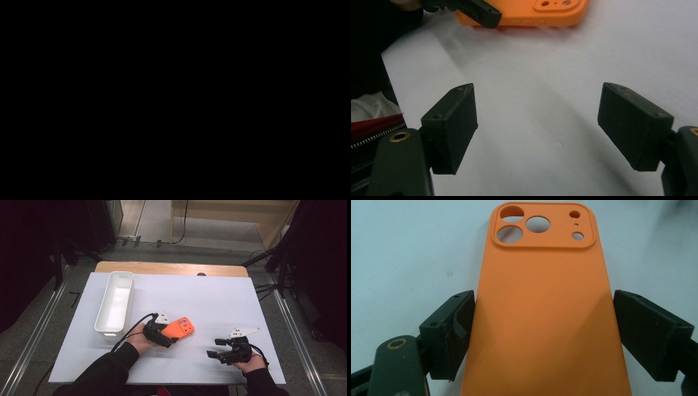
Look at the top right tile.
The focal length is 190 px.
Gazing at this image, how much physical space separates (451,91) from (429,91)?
14.1cm

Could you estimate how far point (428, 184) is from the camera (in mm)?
50

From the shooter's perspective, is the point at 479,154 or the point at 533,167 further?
the point at 479,154

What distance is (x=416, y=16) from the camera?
29.1cm

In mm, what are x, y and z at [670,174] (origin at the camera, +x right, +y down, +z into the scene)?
(52, 27, 65)

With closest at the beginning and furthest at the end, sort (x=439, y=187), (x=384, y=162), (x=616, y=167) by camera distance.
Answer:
(x=384, y=162) < (x=616, y=167) < (x=439, y=187)

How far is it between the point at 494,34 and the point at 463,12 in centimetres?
4.1

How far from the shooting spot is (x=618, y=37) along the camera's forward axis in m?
0.159

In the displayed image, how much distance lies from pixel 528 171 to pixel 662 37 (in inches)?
5.71

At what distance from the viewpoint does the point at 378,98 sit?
0.905 ft

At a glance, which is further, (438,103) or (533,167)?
(533,167)

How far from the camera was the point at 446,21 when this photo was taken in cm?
27.5

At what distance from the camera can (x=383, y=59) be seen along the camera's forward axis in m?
0.292

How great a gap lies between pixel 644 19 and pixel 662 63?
0.158ft

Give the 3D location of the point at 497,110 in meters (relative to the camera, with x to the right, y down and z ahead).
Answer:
(-0.025, 0.012, 0.168)

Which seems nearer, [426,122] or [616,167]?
[426,122]

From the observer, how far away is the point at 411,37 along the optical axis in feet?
0.954

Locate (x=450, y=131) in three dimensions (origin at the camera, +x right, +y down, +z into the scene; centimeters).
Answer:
(-2.9, 1.3, 7.1)

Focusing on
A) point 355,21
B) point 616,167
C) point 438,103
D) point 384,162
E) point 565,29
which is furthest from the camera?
point 355,21

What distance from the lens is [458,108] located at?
0.079m

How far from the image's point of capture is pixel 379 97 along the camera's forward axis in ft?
0.917

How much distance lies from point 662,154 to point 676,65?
9.5cm

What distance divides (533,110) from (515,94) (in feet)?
0.082
